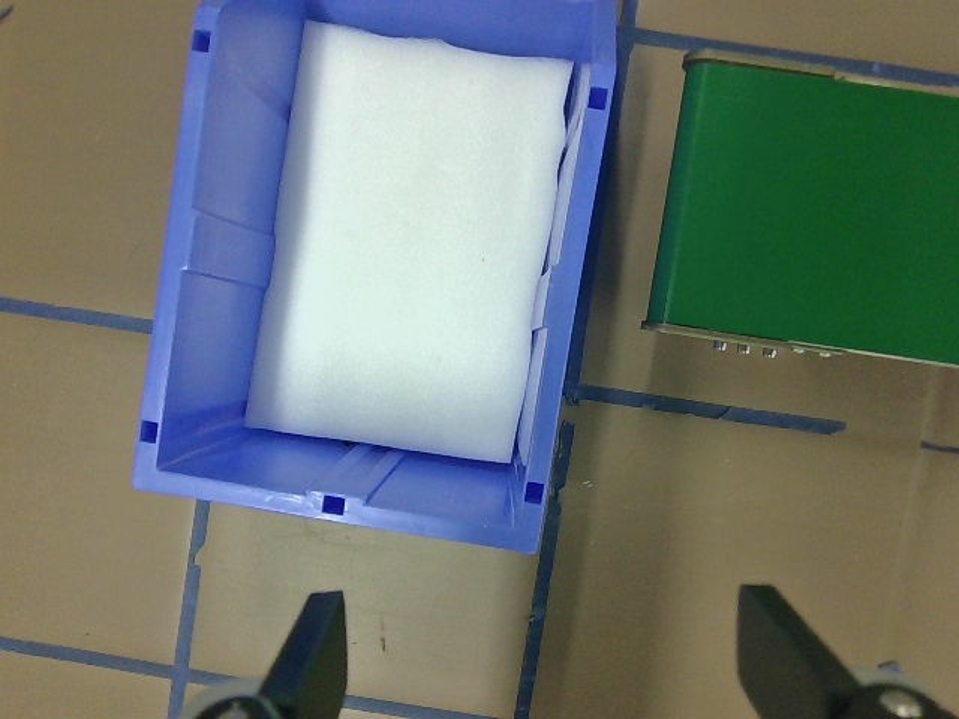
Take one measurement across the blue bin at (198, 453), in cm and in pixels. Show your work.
True size ≈ 19.8 cm
Edges: (170, 219), (578, 277)
Size in pixels = √((578 − 170)² + (277 − 219)²) = 412 px
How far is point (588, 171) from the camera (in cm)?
32.7
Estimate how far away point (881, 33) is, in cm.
45.1
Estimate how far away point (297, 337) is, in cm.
43.8
